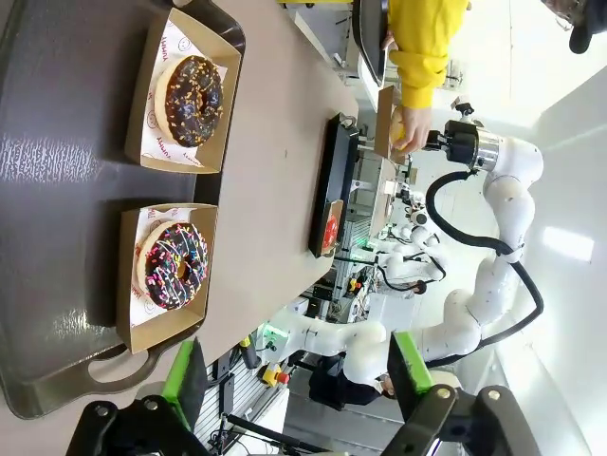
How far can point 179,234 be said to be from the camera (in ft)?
1.077

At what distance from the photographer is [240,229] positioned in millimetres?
527

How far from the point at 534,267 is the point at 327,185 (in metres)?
3.101

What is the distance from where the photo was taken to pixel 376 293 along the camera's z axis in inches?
119.74

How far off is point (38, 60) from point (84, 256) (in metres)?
0.169

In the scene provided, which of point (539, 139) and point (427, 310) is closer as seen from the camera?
point (539, 139)

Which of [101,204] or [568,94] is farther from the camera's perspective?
[568,94]

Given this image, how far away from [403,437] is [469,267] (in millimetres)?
4411

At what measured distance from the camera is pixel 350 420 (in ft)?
12.567

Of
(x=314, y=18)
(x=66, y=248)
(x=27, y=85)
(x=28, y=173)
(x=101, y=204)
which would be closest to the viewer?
(x=27, y=85)

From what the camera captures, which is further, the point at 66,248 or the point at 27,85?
the point at 66,248

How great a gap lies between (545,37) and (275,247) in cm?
428.5

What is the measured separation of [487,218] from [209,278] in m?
4.543

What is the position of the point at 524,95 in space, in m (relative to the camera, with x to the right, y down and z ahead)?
(2.672, -1.645, 3.291)

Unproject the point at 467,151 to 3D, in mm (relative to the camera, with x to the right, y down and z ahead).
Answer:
(338, -166, 640)

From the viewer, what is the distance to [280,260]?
2.361 ft

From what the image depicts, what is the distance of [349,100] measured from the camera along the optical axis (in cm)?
98.2

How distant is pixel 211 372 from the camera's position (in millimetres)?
819

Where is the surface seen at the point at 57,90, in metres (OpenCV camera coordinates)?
(-0.183, -0.106, 0.194)

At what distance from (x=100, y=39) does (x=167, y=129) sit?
108 millimetres

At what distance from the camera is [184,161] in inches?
13.84

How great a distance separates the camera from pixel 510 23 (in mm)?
3084

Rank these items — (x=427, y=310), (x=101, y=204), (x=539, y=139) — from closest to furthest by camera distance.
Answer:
(x=101, y=204) → (x=539, y=139) → (x=427, y=310)
